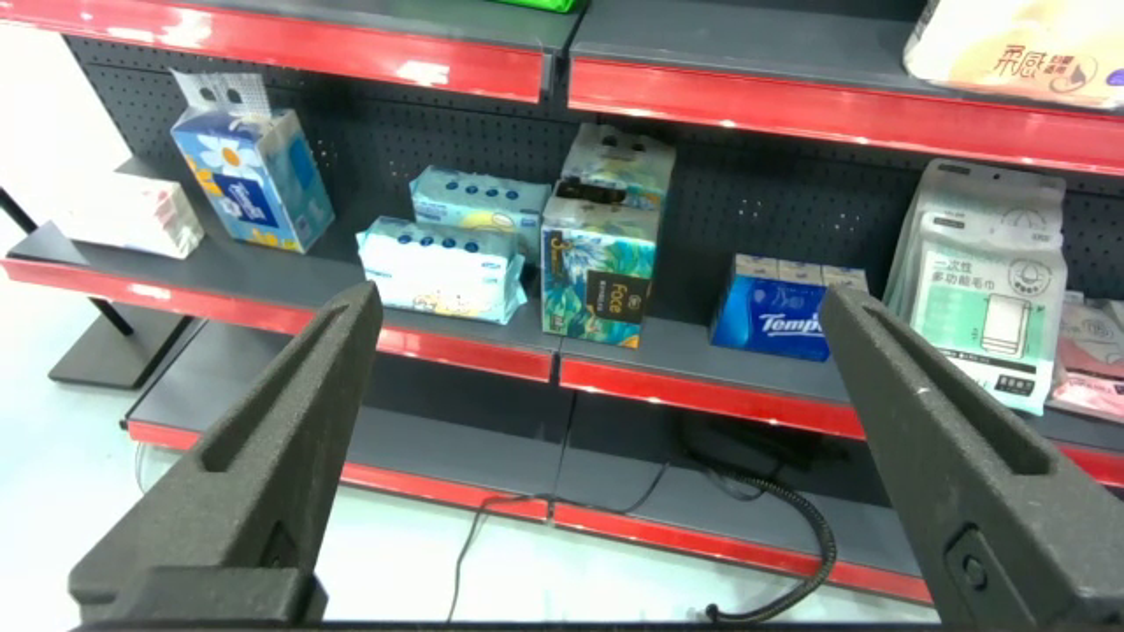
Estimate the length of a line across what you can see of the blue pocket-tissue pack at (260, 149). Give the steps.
True size ≈ 15.4 cm
Edges: (201, 183), (299, 128)
Apparent size = sqrt((299 - 201)^2 + (183 - 128)^2) = 112 px
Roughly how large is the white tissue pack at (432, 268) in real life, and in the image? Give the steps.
True size ≈ 19.9 cm
Edges: (363, 259), (519, 280)
Apparent size = sqrt((519 - 363)^2 + (280 - 259)^2) = 157 px
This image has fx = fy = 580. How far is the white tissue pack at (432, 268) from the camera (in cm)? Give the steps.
Depth = focal length * true size / apparent size = 580 * 19.9 / 157 = 73.5 cm
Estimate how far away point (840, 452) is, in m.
1.04
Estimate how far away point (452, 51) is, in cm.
47.6
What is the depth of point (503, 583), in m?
0.98
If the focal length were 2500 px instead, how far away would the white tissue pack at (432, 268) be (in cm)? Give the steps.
Depth = focal length * true size / apparent size = 2500 * 19.9 / 157 = 316.9 cm
